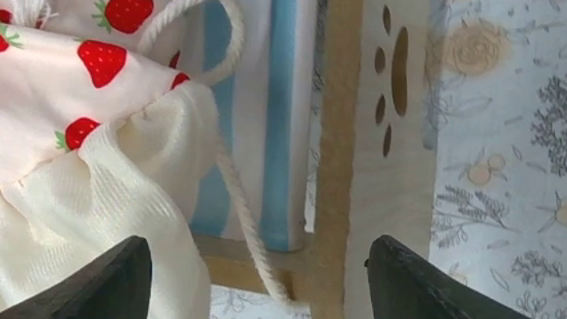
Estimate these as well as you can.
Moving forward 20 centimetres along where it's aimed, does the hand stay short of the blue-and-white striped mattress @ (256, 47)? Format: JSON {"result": false}
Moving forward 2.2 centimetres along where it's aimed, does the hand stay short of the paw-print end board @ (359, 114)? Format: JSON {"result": true}
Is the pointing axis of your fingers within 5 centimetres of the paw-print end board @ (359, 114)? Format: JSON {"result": true}
